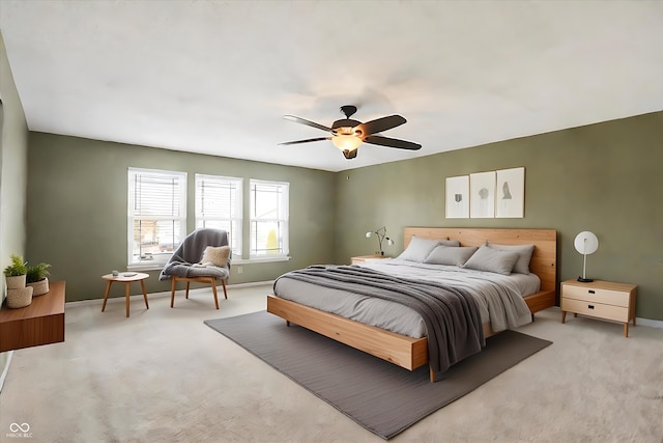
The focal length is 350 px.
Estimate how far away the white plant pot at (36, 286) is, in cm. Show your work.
Endpoints: (27, 285), (48, 278)
True span ≈ 16.3 cm
Span in pixels = √((48 - 27)² + (285 - 278)²) = 22 px
Depth = focal length · true span / span in pixels = 350 · 16.3 / 22 = 259.3 cm
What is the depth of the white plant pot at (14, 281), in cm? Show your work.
Endpoints: (5, 281), (26, 281)
True span ≈ 12.8 cm
Span in pixels = 26 - 5 = 21 px
Depth = focal length · true span / span in pixels = 350 · 12.8 / 21 = 213.3 cm
